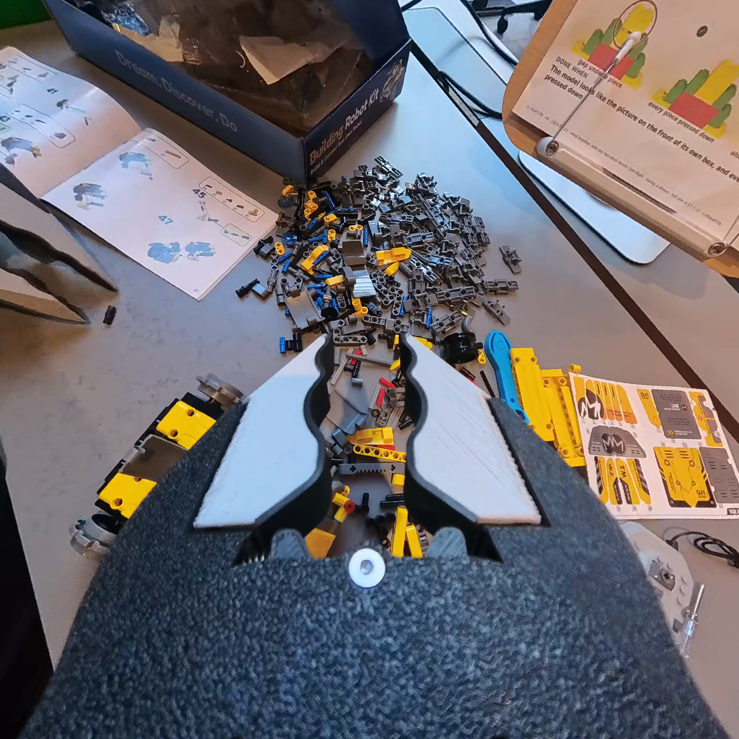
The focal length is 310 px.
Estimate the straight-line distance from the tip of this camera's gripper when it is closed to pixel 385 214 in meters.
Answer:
0.250

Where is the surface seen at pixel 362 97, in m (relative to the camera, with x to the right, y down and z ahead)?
(-0.007, -0.296, 0.338)

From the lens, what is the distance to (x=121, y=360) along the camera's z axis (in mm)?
256

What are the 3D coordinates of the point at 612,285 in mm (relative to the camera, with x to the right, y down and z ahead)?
(291, -101, 371)

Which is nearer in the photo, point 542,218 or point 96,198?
point 96,198

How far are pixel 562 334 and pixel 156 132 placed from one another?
1.568 feet

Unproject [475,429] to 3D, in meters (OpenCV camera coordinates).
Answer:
(0.029, 0.016, 0.085)

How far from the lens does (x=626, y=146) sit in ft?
0.999

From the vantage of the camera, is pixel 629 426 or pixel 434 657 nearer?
pixel 434 657

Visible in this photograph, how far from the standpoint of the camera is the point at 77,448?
23.0cm

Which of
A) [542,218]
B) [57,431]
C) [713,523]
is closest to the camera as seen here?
[57,431]

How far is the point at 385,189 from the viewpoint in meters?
0.359

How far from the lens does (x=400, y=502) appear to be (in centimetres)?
24.7

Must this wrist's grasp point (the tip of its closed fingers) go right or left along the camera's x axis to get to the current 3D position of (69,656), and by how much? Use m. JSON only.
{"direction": "left", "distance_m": 0.043}

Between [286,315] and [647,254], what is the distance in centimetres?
45.4

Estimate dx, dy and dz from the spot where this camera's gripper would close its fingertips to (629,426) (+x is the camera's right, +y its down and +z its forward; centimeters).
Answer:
(25.8, 7.0, 15.4)

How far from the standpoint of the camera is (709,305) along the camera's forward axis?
1.266 feet

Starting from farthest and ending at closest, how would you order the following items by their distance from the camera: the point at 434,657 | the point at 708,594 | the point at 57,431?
the point at 708,594, the point at 57,431, the point at 434,657

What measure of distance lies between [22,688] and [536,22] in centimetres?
315.6

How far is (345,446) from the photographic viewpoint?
0.256 metres

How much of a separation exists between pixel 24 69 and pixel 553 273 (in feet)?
2.041

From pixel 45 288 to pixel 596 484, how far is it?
0.472 m

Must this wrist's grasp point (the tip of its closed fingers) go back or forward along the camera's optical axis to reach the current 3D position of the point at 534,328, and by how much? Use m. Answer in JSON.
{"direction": "forward", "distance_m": 0.179}

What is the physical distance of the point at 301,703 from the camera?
3.8 centimetres

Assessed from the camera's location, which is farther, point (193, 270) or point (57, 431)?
point (193, 270)

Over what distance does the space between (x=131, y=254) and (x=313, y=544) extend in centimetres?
29.7

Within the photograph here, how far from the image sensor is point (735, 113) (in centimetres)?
27.2
